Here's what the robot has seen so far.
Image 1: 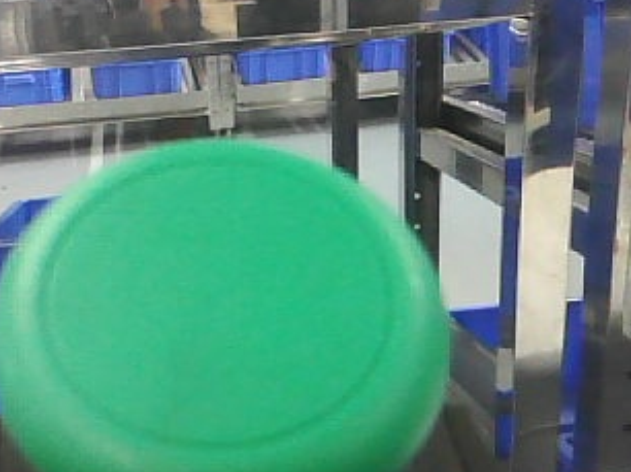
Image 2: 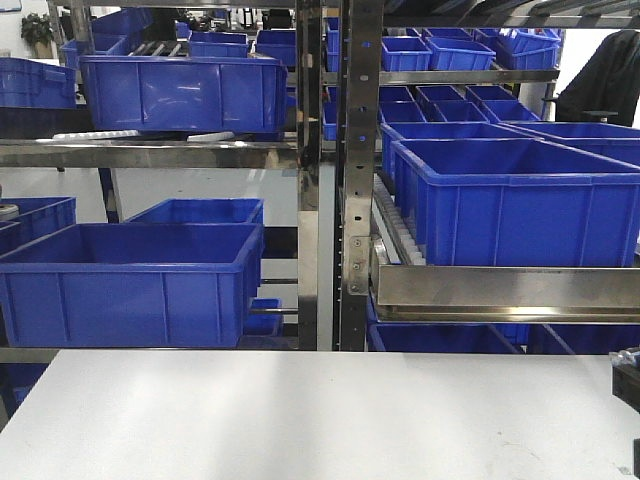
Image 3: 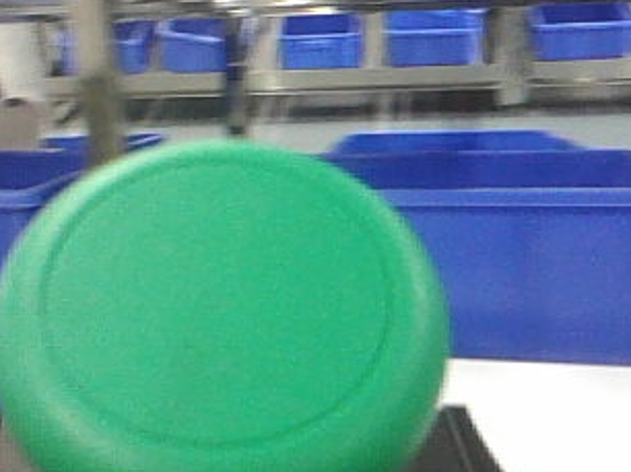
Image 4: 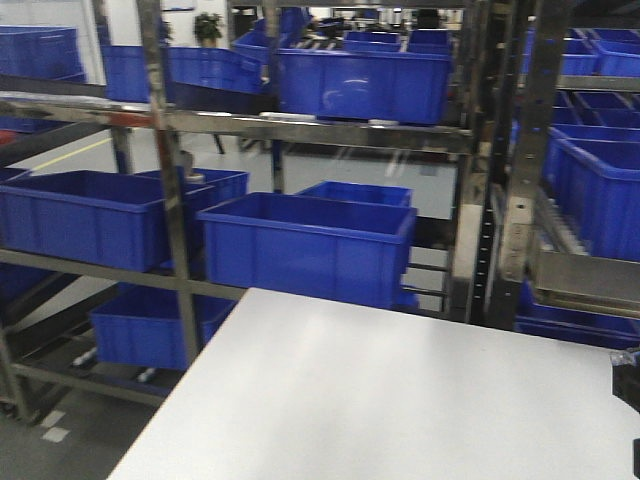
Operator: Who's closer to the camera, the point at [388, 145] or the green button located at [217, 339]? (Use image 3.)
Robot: the green button located at [217, 339]
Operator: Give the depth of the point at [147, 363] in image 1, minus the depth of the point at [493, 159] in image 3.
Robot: -116.6 cm
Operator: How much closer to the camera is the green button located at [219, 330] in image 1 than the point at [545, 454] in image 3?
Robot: 67.1 cm
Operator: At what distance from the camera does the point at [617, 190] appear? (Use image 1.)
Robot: 77.1 cm
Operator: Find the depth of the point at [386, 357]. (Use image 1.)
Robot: 8.1 cm
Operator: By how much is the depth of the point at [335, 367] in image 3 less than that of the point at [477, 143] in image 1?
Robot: 120.6 cm
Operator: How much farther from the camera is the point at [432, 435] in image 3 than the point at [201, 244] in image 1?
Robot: 2.1 cm
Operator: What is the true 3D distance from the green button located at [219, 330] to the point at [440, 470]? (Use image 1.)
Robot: 3.0 cm
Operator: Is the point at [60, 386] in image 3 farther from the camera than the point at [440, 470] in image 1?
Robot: no
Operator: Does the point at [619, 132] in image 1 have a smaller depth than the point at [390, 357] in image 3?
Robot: no
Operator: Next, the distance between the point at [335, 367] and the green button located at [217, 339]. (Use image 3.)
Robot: 0.9 cm
